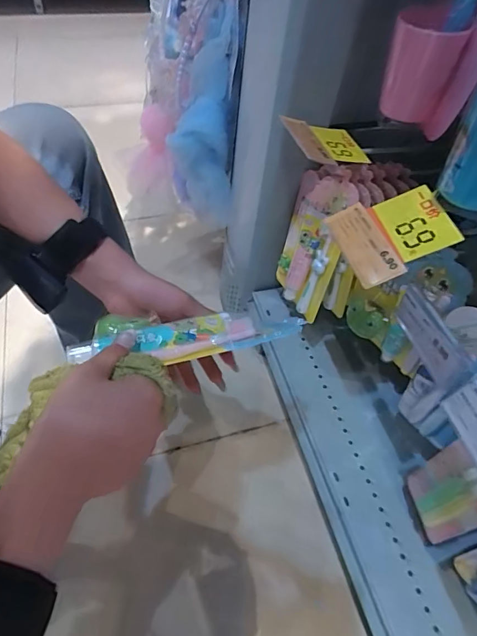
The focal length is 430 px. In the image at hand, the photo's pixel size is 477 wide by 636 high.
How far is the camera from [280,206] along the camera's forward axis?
0.656 metres

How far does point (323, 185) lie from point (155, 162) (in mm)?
422

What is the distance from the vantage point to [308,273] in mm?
586

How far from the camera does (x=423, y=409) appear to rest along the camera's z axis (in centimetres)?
51.7

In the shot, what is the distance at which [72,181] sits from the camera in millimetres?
465

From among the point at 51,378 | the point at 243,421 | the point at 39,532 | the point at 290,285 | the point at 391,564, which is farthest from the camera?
the point at 243,421

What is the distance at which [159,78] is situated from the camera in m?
0.757

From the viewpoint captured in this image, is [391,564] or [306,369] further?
[306,369]

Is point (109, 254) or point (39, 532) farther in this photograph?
point (109, 254)

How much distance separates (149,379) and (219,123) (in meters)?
0.483

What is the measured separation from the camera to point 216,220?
2.524 ft

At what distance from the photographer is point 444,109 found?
15.71 inches

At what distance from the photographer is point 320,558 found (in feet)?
2.214

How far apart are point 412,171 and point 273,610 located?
0.619 meters

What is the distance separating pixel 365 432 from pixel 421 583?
17.3 centimetres

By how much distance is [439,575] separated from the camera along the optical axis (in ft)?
1.720

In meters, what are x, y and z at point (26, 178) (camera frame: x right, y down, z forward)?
(-0.195, -0.130, 0.382)

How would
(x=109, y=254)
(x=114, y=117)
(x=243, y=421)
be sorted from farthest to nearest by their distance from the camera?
1. (x=114, y=117)
2. (x=243, y=421)
3. (x=109, y=254)

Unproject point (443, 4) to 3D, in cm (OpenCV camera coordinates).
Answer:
(18.4, -28.4, 37.2)

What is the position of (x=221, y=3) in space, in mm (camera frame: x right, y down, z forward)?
(-24, -437, 562)

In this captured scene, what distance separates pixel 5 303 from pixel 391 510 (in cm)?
81.3

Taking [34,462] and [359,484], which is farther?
[359,484]

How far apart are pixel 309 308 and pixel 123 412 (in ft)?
1.254
